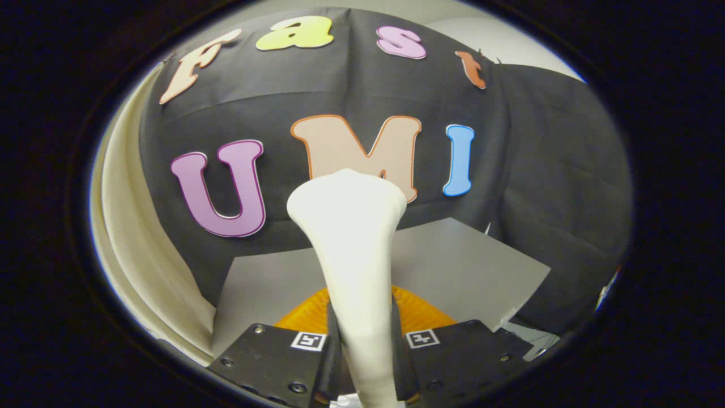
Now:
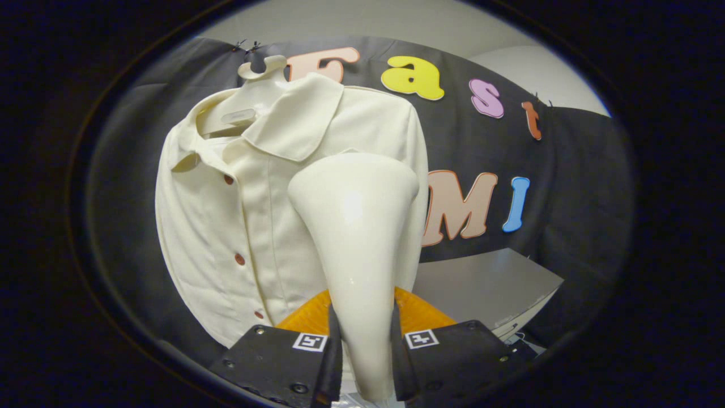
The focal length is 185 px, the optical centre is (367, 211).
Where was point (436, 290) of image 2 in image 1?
[291, 295]
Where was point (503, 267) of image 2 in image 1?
[435, 249]
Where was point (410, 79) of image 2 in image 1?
[290, 35]
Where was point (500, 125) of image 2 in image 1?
[422, 66]
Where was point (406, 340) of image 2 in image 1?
on the gripper
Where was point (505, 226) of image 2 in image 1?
[447, 189]
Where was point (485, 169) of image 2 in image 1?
[398, 112]
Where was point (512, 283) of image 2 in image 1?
[449, 279]
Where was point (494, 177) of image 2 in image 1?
[414, 121]
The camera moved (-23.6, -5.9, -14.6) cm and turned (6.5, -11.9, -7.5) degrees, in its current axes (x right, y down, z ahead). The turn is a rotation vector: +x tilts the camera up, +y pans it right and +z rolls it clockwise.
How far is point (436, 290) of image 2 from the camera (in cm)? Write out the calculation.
Match in image 1: (291, 295)
Lens distortion: too large to triangulate
Depth ≈ 36.9 cm
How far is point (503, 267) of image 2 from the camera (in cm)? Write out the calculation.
Match in image 1: (435, 249)
Lens distortion: too large to triangulate
Depth ≈ 42.8 cm
